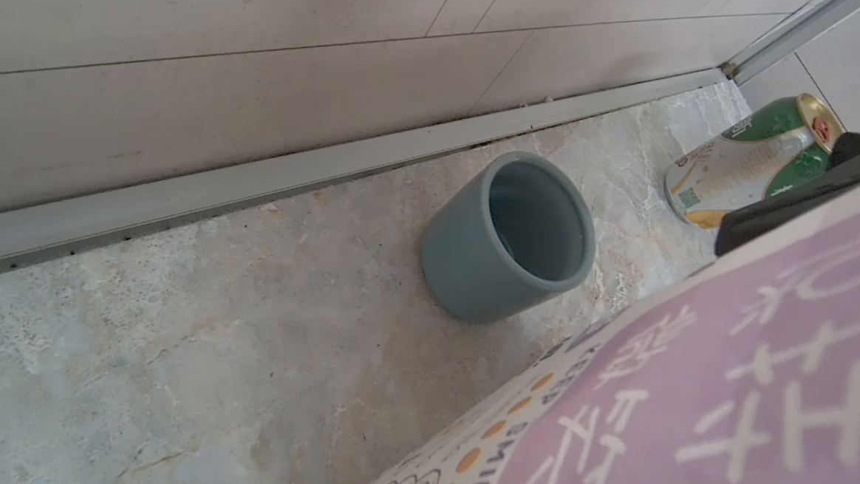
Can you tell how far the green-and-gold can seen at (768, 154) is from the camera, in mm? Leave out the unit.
382
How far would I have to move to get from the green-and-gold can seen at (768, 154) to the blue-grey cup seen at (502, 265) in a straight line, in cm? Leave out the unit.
27.5
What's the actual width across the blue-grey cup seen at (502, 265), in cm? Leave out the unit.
7.1
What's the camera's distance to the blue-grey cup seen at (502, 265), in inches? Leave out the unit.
9.9
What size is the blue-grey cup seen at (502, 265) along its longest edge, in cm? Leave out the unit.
10.1
